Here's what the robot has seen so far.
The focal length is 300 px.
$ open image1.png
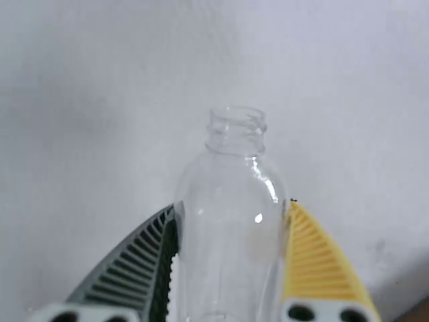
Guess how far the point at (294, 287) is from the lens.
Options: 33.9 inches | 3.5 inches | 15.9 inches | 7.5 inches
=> 3.5 inches
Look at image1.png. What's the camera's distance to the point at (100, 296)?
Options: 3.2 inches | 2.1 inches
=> 3.2 inches
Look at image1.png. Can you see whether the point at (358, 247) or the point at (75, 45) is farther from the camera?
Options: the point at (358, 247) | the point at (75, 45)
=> the point at (358, 247)
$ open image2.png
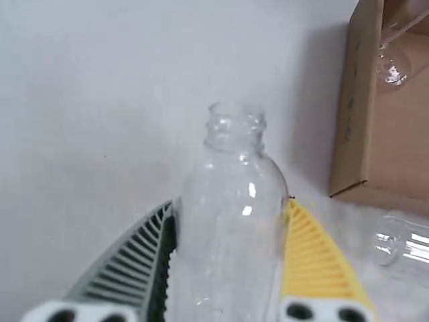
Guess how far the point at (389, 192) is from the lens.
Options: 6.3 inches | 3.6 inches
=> 6.3 inches
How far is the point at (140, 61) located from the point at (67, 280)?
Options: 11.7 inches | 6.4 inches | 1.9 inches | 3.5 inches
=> 6.4 inches
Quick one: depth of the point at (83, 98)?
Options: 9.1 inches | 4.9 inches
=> 9.1 inches
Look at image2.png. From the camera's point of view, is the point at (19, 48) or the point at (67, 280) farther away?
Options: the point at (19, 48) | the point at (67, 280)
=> the point at (19, 48)
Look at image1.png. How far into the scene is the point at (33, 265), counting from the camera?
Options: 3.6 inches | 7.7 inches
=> 7.7 inches
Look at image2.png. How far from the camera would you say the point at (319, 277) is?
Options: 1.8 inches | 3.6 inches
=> 3.6 inches
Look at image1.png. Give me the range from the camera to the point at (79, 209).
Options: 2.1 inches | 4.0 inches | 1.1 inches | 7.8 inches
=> 7.8 inches
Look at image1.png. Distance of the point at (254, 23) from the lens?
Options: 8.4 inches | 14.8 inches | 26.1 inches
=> 8.4 inches
